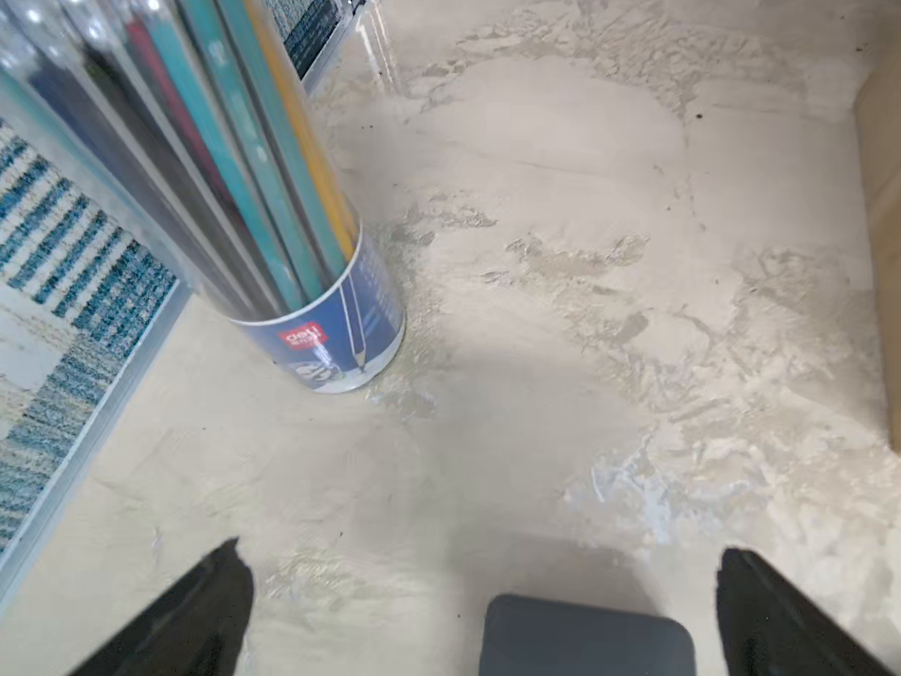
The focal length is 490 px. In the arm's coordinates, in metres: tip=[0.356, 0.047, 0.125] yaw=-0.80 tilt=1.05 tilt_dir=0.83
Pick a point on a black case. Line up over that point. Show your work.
Black case: at (582, 674)
Going straight down, the gripper lands at: (513, 603)
Offset right in the picture ≈ 0.022 m
Offset up in the picture ≈ -0.019 m
Picture right, in the arm's axes = (cos(yaw), sin(yaw)) = (cos(-0.80), sin(-0.80)) = (0.697, -0.717)
Picture up, in the arm's axes = (-sin(yaw), cos(yaw)) = (0.717, 0.697)
Move = offset right × picture right + offset up × picture up = 0.022 × (0.697, -0.717) + (-0.019) × (0.717, 0.697) = (0.002, -0.029) m
Goal = tip + move = (0.356, 0.047) + (0.002, -0.029) = (0.358, 0.018) m
Length of the move = √(0.002² + (-0.029)²) = 0.029 m
Lined up before the move (within 0.02 m)? 0.029 ≥ 0.02, so no
